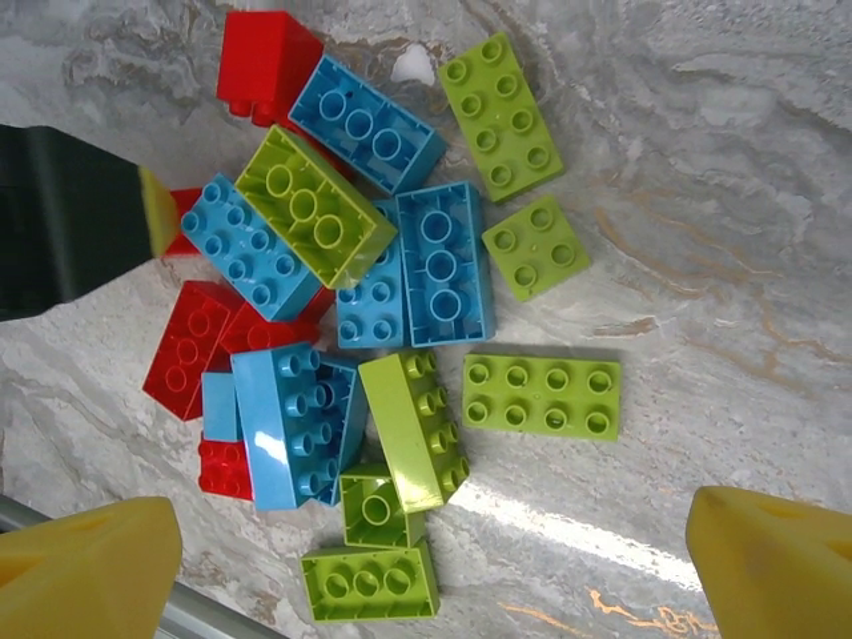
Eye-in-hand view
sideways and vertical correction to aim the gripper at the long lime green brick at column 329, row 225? 3.9 cm to the left and 1.9 cm up to line up with the long lime green brick at column 329, row 225.
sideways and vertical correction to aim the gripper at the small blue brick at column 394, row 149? 1.5 cm to the left and 4.3 cm up to line up with the small blue brick at column 394, row 149.
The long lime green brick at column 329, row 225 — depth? Around 20.3 cm.
